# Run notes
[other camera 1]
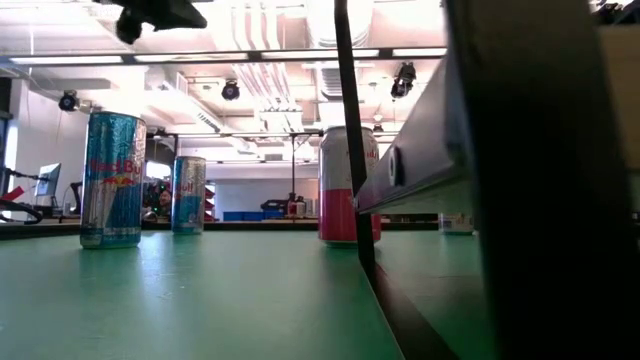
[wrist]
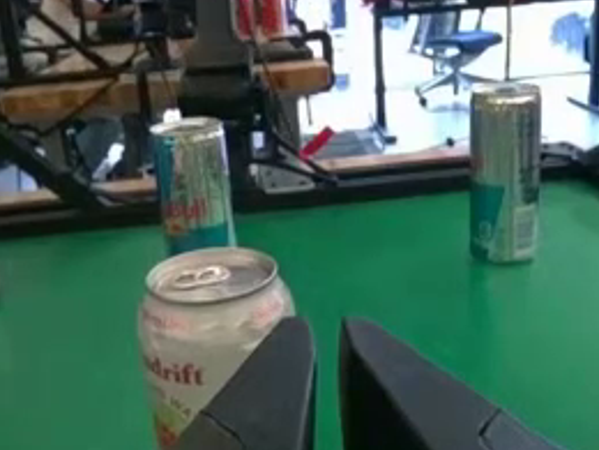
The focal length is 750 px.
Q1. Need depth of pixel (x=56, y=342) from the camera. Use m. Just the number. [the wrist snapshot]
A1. 0.54

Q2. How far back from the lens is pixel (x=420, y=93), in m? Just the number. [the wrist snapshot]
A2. 4.16

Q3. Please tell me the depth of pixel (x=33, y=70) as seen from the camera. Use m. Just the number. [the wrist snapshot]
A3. 2.09

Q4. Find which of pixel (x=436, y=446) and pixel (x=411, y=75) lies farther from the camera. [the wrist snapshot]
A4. pixel (x=411, y=75)

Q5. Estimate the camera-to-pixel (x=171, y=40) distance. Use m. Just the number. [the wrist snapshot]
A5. 1.82

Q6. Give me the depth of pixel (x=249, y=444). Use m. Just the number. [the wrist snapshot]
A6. 0.07

